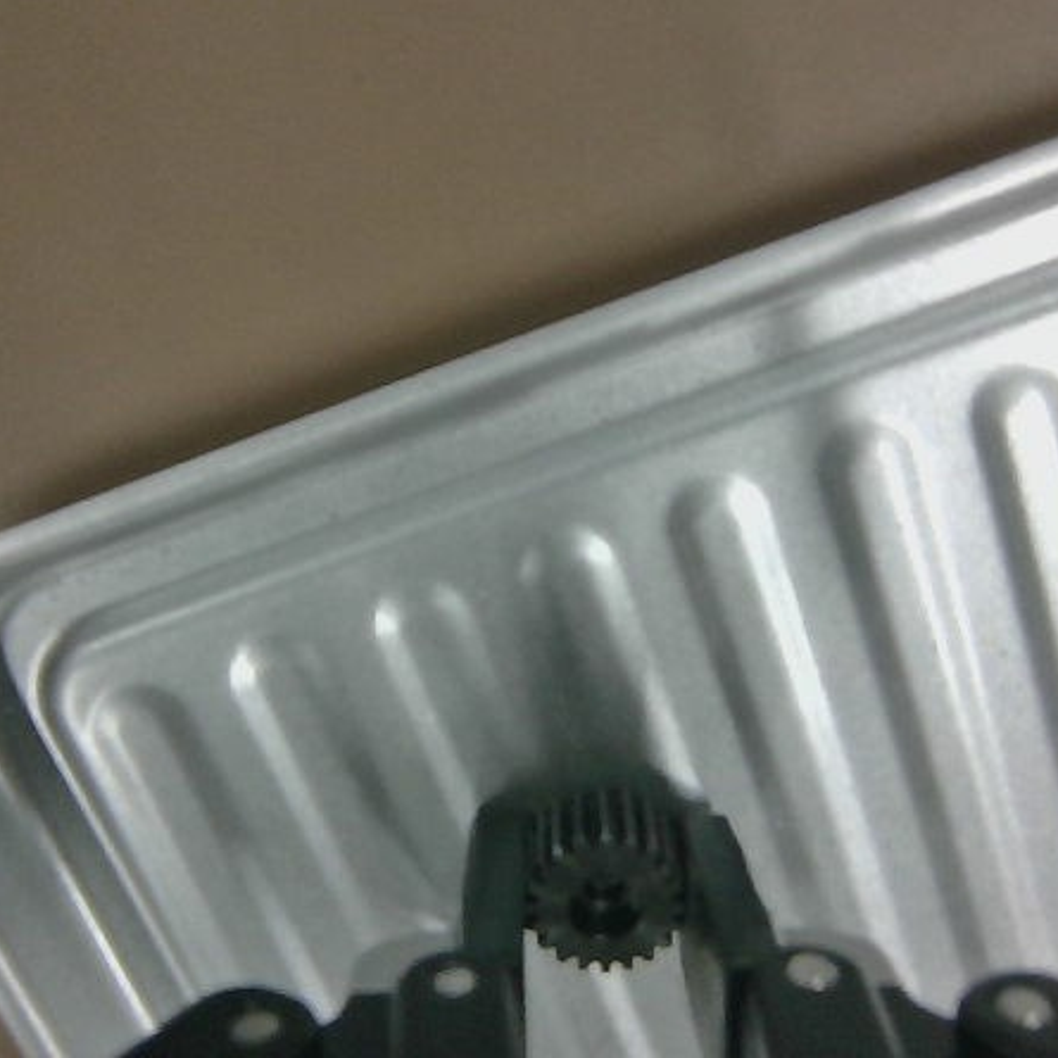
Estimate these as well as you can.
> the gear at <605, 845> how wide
Around 19 millimeters
